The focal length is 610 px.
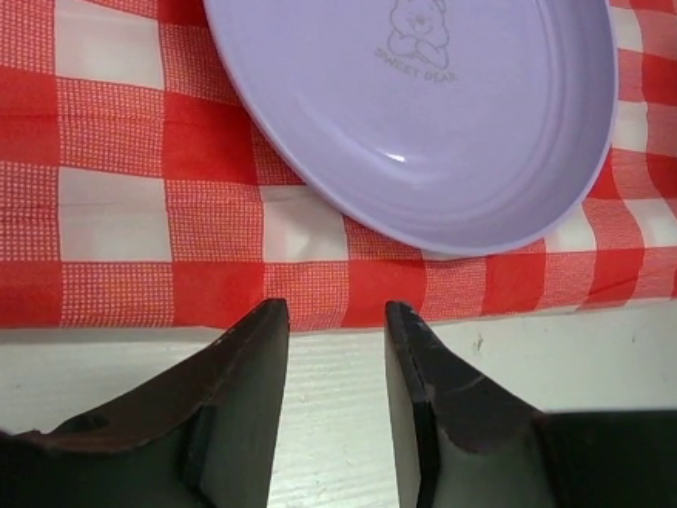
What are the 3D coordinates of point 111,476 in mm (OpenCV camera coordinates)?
(-18, 18, 49)

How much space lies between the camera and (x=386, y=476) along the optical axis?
0.237 metres

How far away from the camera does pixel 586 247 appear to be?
0.269 meters

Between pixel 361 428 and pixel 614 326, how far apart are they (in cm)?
15.6

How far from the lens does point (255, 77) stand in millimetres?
205

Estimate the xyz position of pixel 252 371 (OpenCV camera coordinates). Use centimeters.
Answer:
(-1.5, 2.1, 10.8)

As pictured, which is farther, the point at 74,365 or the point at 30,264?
the point at 74,365

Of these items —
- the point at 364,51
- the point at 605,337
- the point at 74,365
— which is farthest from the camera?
the point at 605,337

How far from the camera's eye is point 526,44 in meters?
0.280

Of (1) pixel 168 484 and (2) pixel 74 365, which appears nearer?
(1) pixel 168 484

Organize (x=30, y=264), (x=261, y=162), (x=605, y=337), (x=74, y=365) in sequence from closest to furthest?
(x=30, y=264)
(x=74, y=365)
(x=261, y=162)
(x=605, y=337)

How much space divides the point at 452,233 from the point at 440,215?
1.2 centimetres

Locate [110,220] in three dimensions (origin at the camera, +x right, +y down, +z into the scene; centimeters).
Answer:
(-6.5, -1.0, 17.5)

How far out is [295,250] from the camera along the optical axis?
0.209 metres

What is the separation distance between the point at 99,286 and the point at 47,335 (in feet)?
0.105

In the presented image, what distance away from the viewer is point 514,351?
0.273 meters

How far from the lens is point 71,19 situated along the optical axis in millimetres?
181

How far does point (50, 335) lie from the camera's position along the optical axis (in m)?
0.186

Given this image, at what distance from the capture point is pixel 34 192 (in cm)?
16.4

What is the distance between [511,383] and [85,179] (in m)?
0.195

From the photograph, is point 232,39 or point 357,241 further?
point 357,241

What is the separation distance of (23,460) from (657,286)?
0.316 m

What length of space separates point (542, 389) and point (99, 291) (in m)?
0.202
